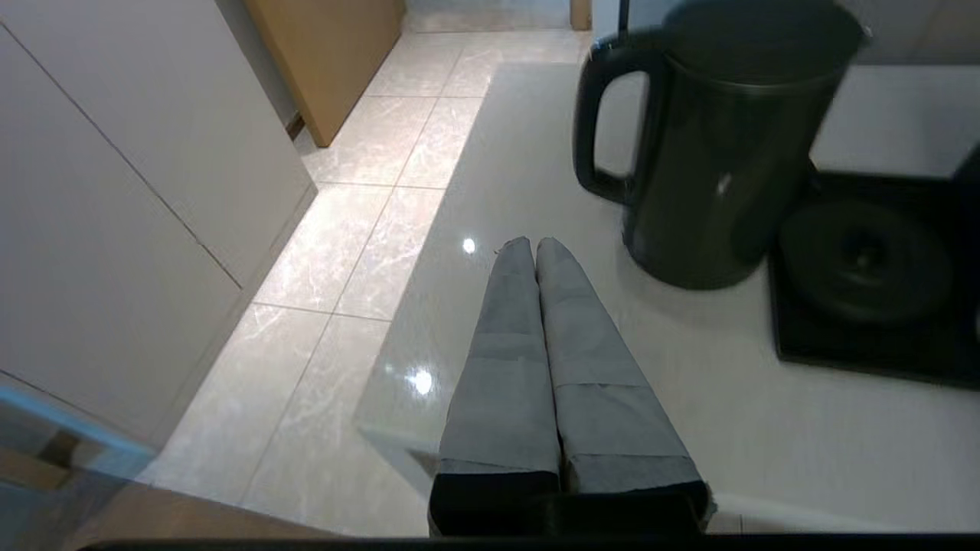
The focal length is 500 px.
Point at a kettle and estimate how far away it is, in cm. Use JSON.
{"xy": [743, 60], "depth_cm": 32.4}
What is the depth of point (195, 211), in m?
1.47
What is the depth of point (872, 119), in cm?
59.2
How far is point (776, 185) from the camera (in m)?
0.38
